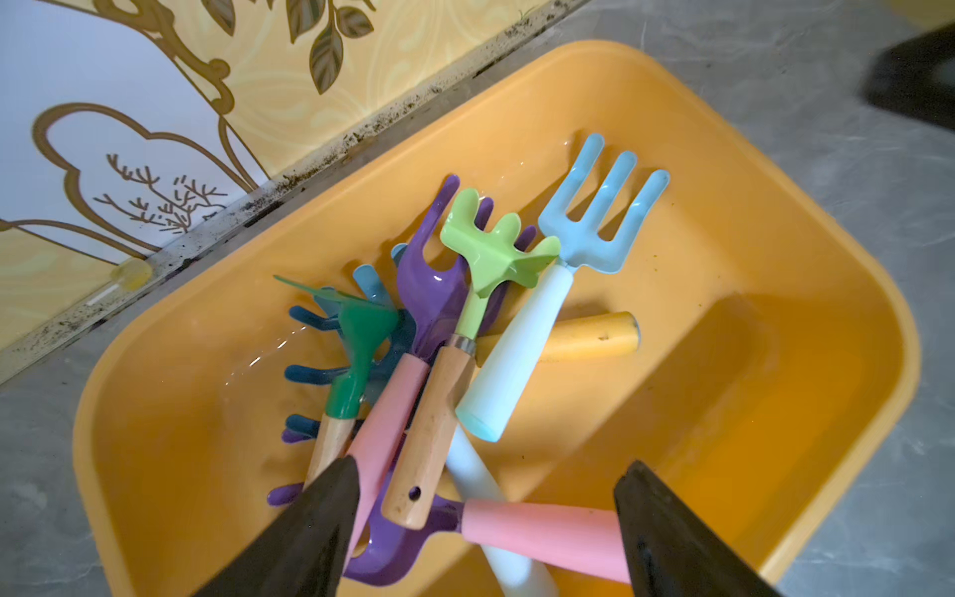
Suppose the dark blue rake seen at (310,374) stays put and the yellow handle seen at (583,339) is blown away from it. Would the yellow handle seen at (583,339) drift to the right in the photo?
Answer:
Yes
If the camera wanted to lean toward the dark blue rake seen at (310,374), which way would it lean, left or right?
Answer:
Left
